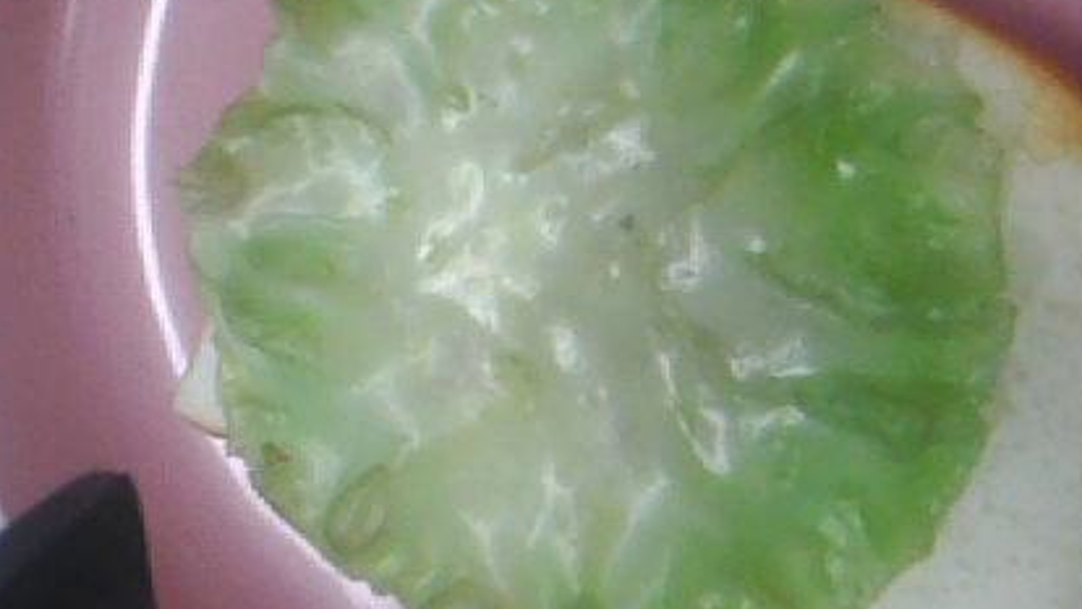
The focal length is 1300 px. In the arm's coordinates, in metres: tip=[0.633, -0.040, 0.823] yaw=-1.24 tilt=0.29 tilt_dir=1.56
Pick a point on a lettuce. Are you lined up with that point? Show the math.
Lettuce: at (602, 267)
Where the gripper would land: (701, 346)
Gap right in the picture: about -0.014 m
Gap up in the picture: about 0.009 m
Picture right, in the arm's axes = (cos(yaw), sin(yaw)) = (cos(-1.24), sin(-1.24)) = (0.325, -0.946)
Picture up, in the arm's axes = (-sin(yaw), cos(yaw)) = (0.946, 0.325)
Move = gap right * picture right + gap up * picture up = -0.014 * (0.325, -0.946) + 0.009 * (0.946, 0.325) = (0.004, 0.016) m
New position = tip + move = (0.633, -0.040) + (0.004, 0.016) = (0.637, -0.024) m
Distance to move = sqrt(0.004^2 + 0.016^2) = 0.016 m
Lined up (within 0.02 m)? 0.016 < 0.02, so yes
